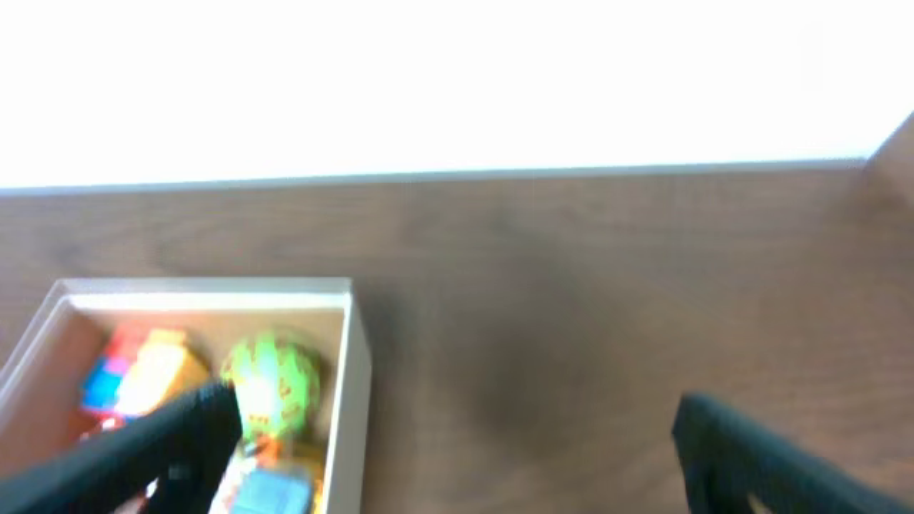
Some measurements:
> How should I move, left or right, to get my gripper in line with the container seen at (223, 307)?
The answer is left.
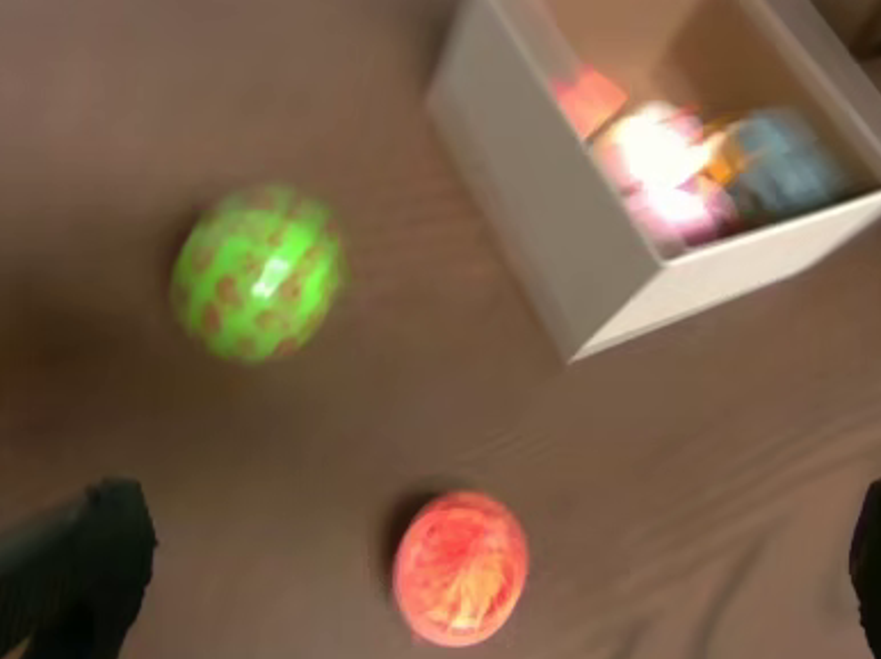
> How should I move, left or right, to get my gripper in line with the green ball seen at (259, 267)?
The answer is left.
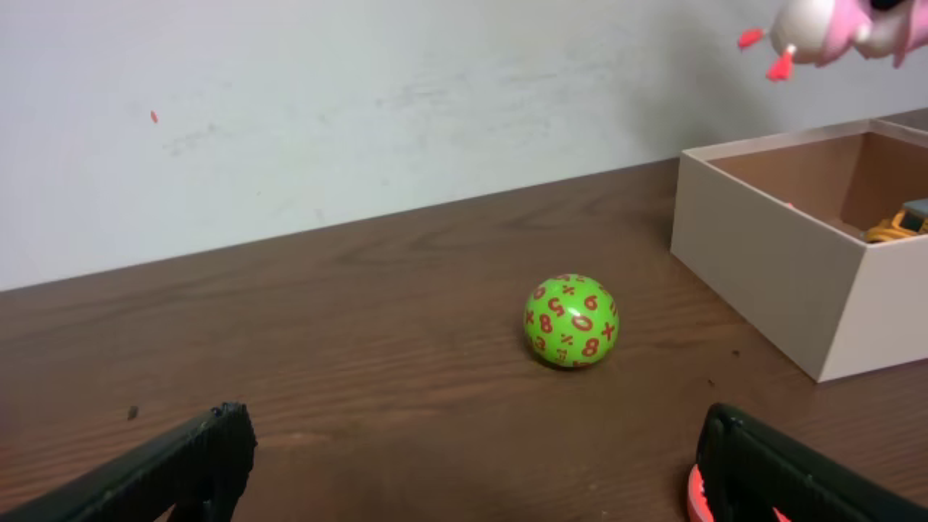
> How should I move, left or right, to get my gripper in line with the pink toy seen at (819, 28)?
The answer is right.
